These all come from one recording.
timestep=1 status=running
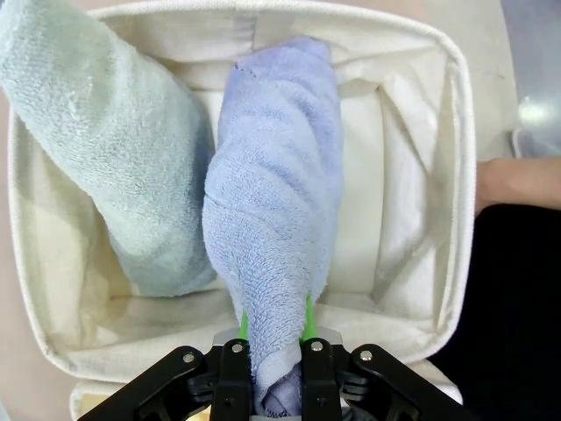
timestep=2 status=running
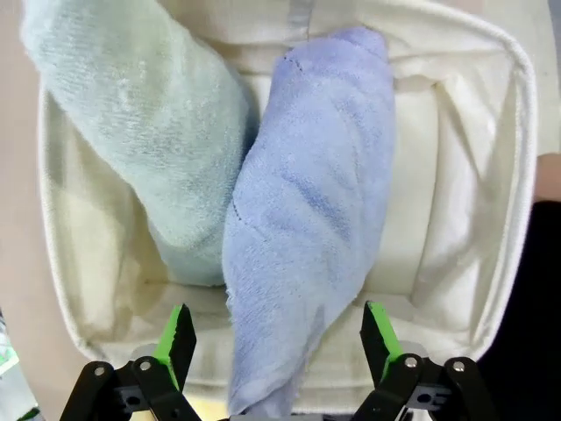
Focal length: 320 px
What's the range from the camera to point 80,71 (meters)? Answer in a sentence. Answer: That's 0.087 m.
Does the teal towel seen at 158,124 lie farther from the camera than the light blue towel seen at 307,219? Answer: No
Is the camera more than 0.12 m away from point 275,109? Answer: Yes
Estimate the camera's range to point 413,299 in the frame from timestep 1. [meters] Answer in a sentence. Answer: The depth is 0.224 m.
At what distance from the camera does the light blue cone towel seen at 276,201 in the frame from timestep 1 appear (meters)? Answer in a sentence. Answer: That's 0.153 m.
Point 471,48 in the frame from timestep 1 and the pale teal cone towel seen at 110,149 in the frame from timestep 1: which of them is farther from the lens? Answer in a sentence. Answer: Point 471,48 in the frame from timestep 1 is further.
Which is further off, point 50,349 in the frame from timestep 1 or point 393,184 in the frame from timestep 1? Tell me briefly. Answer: point 393,184 in the frame from timestep 1
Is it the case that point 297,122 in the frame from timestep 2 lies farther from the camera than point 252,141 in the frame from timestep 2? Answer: No
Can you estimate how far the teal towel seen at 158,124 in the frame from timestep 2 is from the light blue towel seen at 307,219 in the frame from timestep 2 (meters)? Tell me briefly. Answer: Roughly 0.084 m.
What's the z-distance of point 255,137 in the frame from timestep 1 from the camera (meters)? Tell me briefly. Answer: Depth: 0.167 m.
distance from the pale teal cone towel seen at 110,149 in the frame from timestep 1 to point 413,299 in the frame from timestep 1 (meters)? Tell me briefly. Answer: Approximately 0.226 m.
